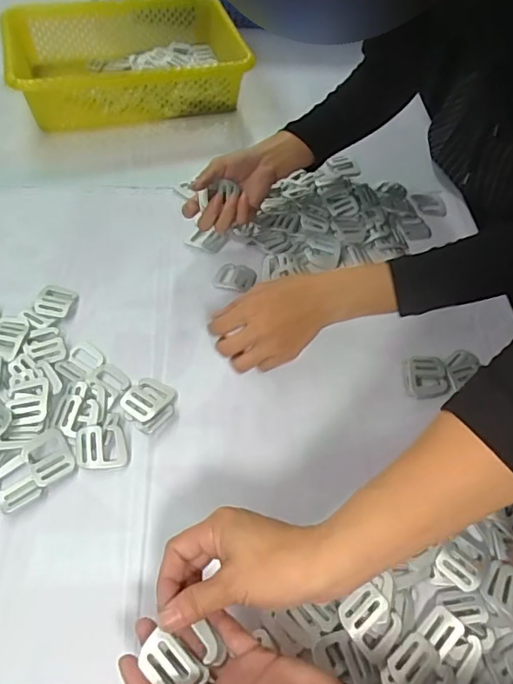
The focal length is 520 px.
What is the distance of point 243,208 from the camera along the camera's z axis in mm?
598

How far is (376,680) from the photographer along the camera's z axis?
1.291ft

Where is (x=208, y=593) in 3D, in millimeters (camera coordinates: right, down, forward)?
(-30, 157, 331)

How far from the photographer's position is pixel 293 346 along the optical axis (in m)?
0.486

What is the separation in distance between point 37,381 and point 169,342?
0.141 meters

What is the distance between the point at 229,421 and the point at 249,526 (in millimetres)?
191

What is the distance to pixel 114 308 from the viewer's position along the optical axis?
596mm

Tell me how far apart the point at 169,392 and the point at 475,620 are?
1.082ft

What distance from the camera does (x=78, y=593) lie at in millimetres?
423

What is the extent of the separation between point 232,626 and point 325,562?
0.284ft

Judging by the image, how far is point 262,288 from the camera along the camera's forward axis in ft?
1.602

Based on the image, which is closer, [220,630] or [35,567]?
[220,630]

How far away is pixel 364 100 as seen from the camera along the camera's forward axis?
0.688m

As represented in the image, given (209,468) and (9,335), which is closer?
(209,468)

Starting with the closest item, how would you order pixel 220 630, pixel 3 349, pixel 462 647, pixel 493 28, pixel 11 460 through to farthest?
pixel 220 630
pixel 462 647
pixel 11 460
pixel 3 349
pixel 493 28

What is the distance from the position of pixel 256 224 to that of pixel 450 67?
36.3cm

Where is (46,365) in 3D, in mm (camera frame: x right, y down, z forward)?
(-212, 23, 528)

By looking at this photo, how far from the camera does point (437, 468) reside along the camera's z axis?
315 millimetres

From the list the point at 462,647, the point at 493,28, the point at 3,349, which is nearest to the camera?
the point at 462,647

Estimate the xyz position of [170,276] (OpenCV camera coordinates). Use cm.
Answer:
(-10.4, -8.0, 63.2)

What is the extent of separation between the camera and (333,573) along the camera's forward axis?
0.312 metres

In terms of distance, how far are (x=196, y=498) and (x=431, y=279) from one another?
0.985 ft
